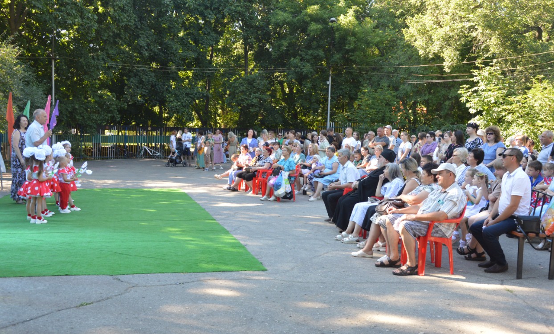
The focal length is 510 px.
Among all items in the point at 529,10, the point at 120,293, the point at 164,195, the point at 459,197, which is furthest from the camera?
the point at 529,10

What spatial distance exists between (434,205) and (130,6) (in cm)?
2415

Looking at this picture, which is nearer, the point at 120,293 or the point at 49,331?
the point at 49,331

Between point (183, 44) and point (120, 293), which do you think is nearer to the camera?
point (120, 293)

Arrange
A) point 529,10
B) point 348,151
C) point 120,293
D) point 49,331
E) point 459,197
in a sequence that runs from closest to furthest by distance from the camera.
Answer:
point 49,331 < point 120,293 < point 459,197 < point 348,151 < point 529,10

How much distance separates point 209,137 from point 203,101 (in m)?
16.3

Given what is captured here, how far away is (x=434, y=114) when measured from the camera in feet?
115

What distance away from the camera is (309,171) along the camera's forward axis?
44.8 ft

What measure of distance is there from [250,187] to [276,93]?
24.8 m

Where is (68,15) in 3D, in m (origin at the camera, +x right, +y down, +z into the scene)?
(-9.09, -6.58, 22.22)

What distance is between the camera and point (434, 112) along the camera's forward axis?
3509 centimetres

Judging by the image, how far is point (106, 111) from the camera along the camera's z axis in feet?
90.8

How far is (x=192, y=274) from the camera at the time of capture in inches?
226

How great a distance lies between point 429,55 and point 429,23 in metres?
1.97

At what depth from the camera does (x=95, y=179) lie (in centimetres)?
1652

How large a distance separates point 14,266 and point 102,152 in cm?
2278

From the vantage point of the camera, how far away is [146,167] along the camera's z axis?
22.7m

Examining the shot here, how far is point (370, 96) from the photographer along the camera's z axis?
1284 inches

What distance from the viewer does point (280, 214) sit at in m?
10.2

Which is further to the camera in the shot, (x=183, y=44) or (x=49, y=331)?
(x=183, y=44)

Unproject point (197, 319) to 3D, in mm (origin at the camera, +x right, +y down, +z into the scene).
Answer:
(-678, 1302, 4348)

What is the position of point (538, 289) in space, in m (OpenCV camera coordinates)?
(2.80, 1.31, 5.45)

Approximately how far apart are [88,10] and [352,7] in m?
18.3
